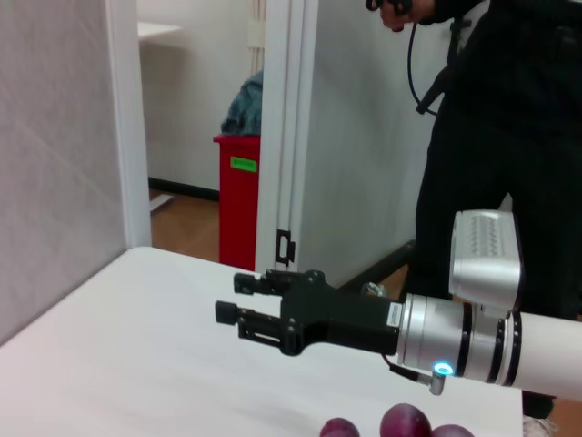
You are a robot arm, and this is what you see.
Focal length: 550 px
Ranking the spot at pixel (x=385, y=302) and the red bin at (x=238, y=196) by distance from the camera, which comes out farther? The red bin at (x=238, y=196).
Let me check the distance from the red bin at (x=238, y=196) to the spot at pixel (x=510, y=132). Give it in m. Approximately 0.93 m.
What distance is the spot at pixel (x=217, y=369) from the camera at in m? Approximately 0.62 m.
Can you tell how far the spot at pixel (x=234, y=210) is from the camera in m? Approximately 1.78 m.
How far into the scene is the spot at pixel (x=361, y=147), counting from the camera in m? Approximately 1.40 m.
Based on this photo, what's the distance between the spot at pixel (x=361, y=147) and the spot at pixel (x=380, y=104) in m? Approximately 0.14 m.
